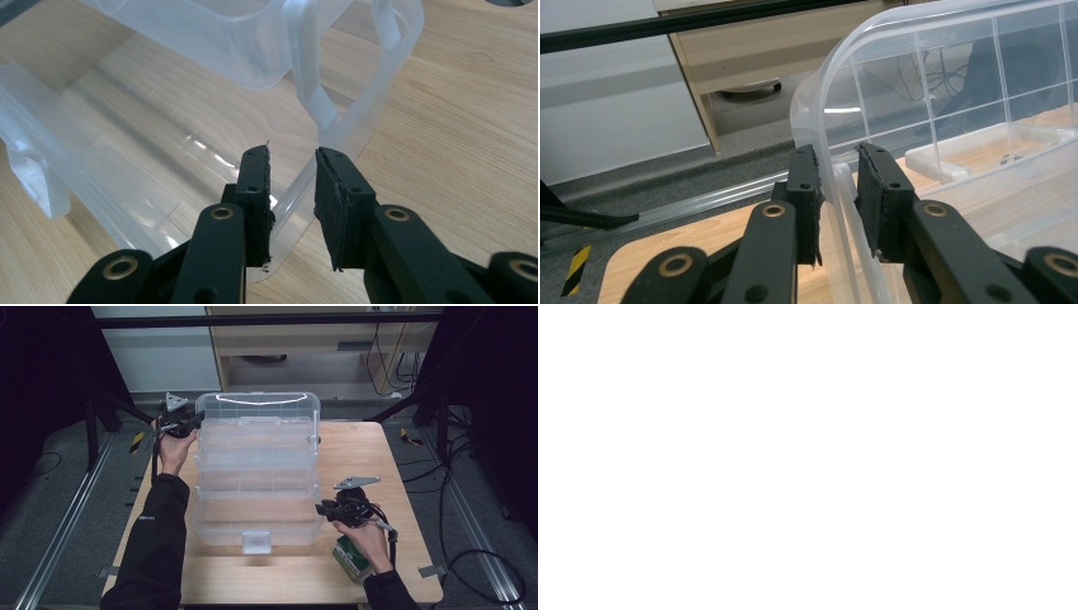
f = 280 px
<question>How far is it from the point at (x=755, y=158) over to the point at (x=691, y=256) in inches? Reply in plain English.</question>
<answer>Looks like 51.5 in.</answer>
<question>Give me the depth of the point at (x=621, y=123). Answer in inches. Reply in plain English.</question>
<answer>About 44.9 in from the camera.</answer>
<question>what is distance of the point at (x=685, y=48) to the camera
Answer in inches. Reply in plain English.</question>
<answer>It's about 42.8 in away.</answer>
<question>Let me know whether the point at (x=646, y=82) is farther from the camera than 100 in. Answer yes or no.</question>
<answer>No.</answer>
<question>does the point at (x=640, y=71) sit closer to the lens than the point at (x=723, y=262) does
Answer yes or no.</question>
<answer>No.</answer>
